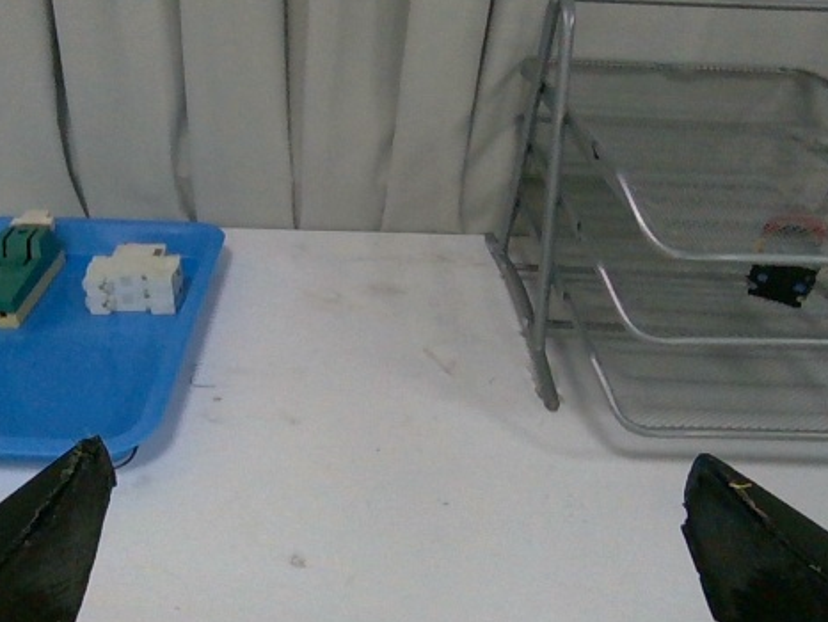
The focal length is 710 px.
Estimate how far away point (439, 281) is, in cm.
68.0
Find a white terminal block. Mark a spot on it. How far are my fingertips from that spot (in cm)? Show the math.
Where the fingertips would meet: at (384, 448), depth ≈ 10.2 cm
White terminal block: at (139, 278), depth ≈ 60.3 cm
Ahead = object depth - fingertip depth = 60.3 - 10.2 = 50.1 cm
Right of the fingertips ≈ -16.5 cm
Down from the fingertips ≈ -3.9 cm
Distance = sqrt(ahead^2 + right^2 + down^2) = sqrt(50.1^2 + (-16.5)^2 + (-3.9)^2) = 52.9 cm
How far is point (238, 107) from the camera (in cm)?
68.0
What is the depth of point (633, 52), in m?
0.634
